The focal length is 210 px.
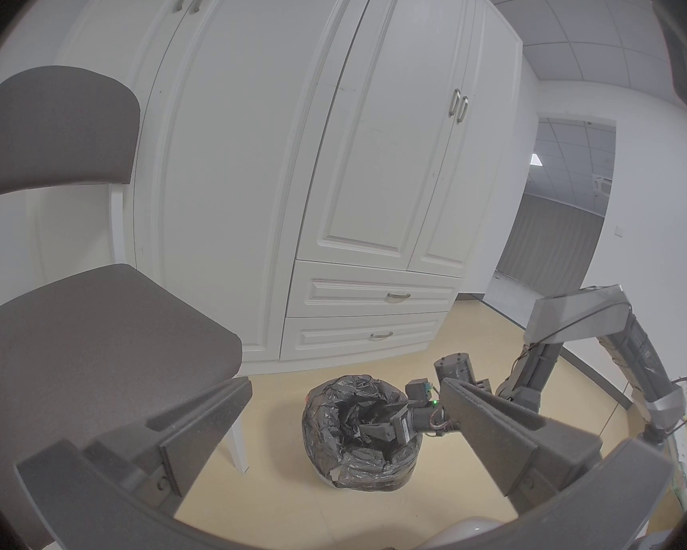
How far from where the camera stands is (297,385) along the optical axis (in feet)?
2.206

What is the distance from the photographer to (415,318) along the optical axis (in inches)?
34.11

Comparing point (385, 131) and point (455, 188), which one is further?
point (455, 188)

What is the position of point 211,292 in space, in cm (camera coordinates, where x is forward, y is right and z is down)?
(47.5, -33.7, 4.3)

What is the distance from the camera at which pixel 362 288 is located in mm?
667

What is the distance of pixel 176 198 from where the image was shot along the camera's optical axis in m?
0.355

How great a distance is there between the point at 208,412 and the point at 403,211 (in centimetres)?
64.7

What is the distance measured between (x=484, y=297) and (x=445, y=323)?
1.502 m

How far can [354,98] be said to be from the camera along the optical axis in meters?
0.409

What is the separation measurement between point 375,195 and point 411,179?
135mm

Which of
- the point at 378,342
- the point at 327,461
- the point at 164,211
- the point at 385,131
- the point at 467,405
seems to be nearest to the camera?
the point at 467,405

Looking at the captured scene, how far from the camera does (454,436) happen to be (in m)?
0.568

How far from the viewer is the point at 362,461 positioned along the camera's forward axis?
27.2 cm

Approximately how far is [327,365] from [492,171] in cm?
105.9

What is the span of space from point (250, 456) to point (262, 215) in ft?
2.014

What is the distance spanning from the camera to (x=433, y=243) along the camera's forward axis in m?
0.722

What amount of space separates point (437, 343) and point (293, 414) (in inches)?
37.23

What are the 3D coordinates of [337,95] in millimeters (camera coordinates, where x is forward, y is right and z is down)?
(394, -14, -422)

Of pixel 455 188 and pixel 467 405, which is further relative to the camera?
pixel 455 188

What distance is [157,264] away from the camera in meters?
0.387

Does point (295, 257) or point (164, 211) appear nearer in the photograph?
point (164, 211)

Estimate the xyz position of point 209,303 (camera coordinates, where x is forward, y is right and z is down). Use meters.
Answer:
(0.483, -0.351, 0.073)

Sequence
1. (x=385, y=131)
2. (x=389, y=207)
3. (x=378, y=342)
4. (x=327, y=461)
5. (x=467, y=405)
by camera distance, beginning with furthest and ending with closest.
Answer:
(x=378, y=342)
(x=389, y=207)
(x=385, y=131)
(x=327, y=461)
(x=467, y=405)
